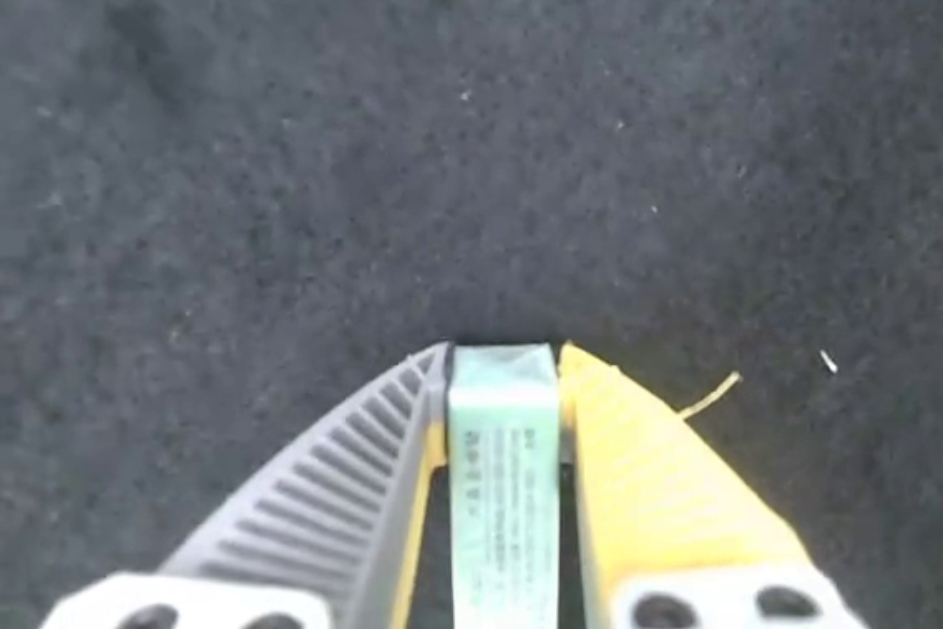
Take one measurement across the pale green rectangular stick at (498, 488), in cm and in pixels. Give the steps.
True span ≈ 1.8 cm
Edge pixels: (449, 490), (559, 486)
Span in the image = √((559 - 449)² + (490 - 486)²) = 110 px
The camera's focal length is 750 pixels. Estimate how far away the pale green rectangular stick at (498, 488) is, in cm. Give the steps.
Depth = focal length · true span / span in the image = 750 · 1.8 / 110 = 12.3 cm
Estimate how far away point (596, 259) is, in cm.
15.0
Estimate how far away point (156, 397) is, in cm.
14.3
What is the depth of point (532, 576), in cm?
12.9
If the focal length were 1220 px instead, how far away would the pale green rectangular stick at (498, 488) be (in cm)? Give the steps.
Depth = focal length · true span / span in the image = 1220 · 1.8 / 110 = 20.0 cm
